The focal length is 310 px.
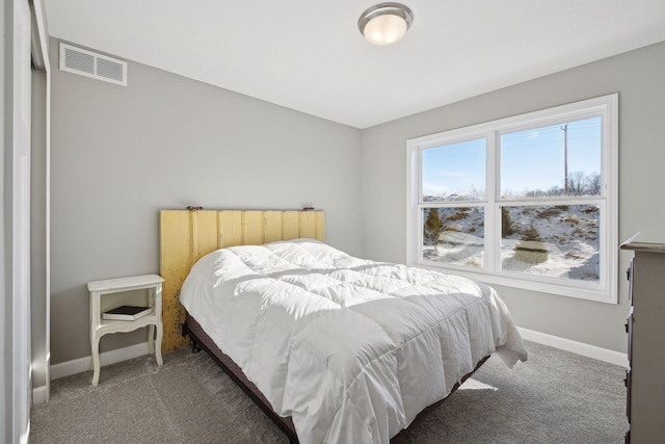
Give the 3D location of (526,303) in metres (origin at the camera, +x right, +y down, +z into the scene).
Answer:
(1.89, 0.79, 3.01)

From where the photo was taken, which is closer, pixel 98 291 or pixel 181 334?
pixel 98 291

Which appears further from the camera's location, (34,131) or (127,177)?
(127,177)

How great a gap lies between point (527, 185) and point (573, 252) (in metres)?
0.73

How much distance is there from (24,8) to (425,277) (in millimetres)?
2605

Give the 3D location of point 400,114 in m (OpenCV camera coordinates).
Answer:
(0.86, -1.35, 3.89)

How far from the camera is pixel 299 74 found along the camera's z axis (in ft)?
9.14

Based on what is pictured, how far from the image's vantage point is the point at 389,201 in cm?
416

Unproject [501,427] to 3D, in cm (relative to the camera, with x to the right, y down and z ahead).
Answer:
(96, 117, 175)

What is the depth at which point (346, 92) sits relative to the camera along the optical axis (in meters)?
3.17

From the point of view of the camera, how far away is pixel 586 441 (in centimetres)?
164

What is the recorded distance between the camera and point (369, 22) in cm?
196

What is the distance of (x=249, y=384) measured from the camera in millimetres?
1749

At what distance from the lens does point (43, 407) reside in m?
1.90

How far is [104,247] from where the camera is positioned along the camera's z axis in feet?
7.96

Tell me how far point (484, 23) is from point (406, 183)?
6.79 ft

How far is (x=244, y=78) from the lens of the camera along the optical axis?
9.40 feet

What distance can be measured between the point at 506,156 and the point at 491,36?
138cm

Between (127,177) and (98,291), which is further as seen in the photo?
(127,177)

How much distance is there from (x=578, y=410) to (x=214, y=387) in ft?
7.68

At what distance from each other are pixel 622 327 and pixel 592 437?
1.25 metres

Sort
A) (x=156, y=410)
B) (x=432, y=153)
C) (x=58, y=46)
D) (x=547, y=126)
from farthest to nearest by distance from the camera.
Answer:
(x=432, y=153), (x=547, y=126), (x=58, y=46), (x=156, y=410)

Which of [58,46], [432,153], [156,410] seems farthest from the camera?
[432,153]
